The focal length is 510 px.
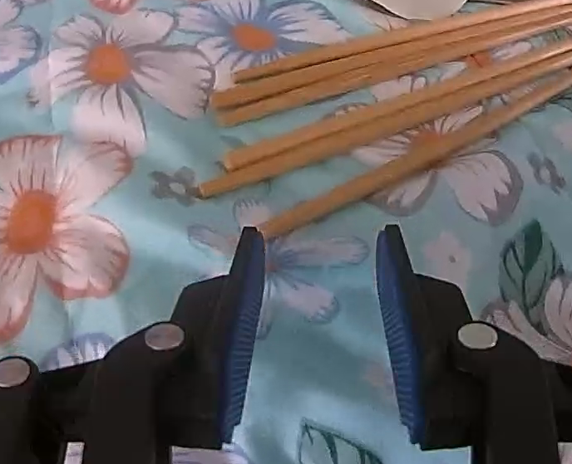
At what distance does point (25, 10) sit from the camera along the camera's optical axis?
0.580ft

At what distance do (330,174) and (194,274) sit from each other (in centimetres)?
5.4

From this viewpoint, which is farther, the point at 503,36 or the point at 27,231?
the point at 503,36

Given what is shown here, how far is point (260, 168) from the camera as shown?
15.9 centimetres

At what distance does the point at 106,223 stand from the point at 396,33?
0.454 feet

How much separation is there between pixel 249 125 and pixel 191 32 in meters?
0.049

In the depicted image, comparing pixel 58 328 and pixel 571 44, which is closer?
pixel 58 328

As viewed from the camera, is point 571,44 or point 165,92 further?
point 571,44

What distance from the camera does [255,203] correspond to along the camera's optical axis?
0.154 m

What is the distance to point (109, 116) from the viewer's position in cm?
16.2

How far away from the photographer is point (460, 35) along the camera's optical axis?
8.08 inches

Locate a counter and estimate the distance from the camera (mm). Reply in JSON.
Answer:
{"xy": [3, 55], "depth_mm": 166}

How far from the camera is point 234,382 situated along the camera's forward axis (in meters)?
0.078

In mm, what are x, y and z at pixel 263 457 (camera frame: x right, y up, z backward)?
(-6, -59, -122)

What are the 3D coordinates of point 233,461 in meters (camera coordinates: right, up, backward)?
(-0.014, -0.059, -0.121)

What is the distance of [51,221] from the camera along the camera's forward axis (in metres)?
0.143

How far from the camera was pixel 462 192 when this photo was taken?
0.163 meters

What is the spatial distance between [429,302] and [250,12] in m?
0.153
